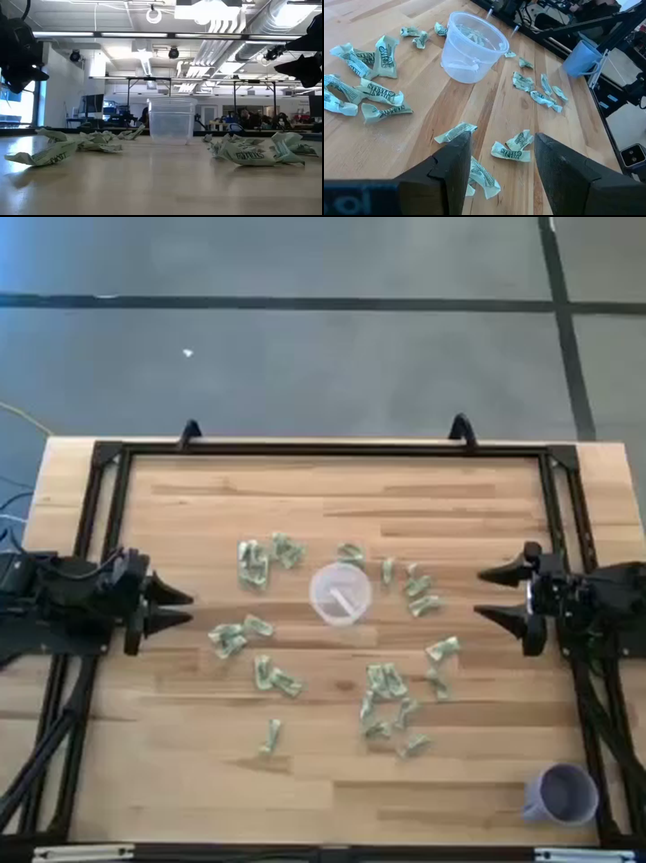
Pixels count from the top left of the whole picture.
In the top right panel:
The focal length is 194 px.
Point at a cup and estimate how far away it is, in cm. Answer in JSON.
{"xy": [471, 46], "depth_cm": 27.7}
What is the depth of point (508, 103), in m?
0.370
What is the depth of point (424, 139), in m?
0.238
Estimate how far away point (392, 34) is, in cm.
33.9
